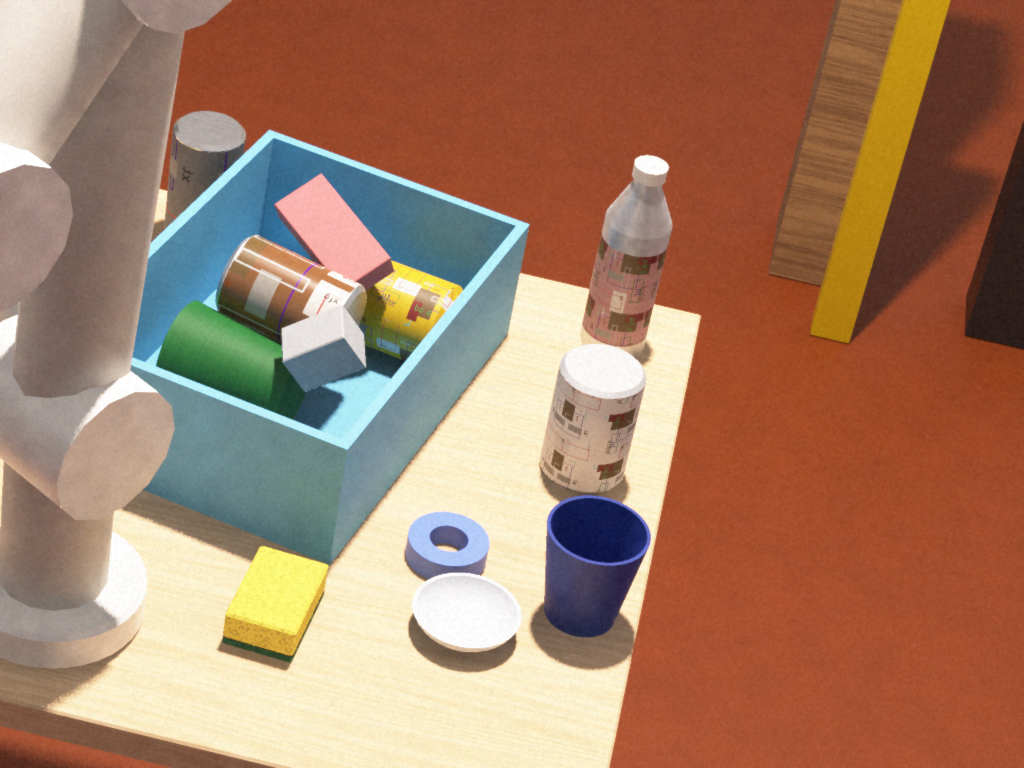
How much extra distance from the camera does the surface at [190, 45] have compared with the bottle located at [629, 262]?
(A) 2.73 metres (B) 1.91 metres
-> (B) 1.91 metres
depth from camera for the cup located at [229, 360]
(A) 4.98 metres (B) 3.23 metres (C) 1.36 metres (D) 2.10 metres
-> (D) 2.10 metres
From the camera, how far is the block located at [323, 348]?
(A) 2.06 metres (B) 1.06 metres (C) 0.28 metres (D) 0.54 metres
-> (A) 2.06 metres
Along the viewing direction, how far away is the surface at [376, 161]?
(A) 12.87 metres (B) 5.88 metres (C) 8.70 metres (D) 3.97 metres
-> (D) 3.97 metres
If I'm looking through this camera, how far away is the surface at [883, 352]?
(A) 1.83 metres (B) 0.89 metres (C) 0.43 metres (D) 3.78 metres
-> (D) 3.78 metres
Between the surface at [775, 604] and the surface at [175, 53], which is further from where the shot was taken?
(A) the surface at [175, 53] (B) the surface at [775, 604]
-> (B) the surface at [775, 604]
Now determine: the surface at [765, 518] or the surface at [90, 351], which is farther from the camera?
(A) the surface at [765, 518] (B) the surface at [90, 351]
-> (A) the surface at [765, 518]
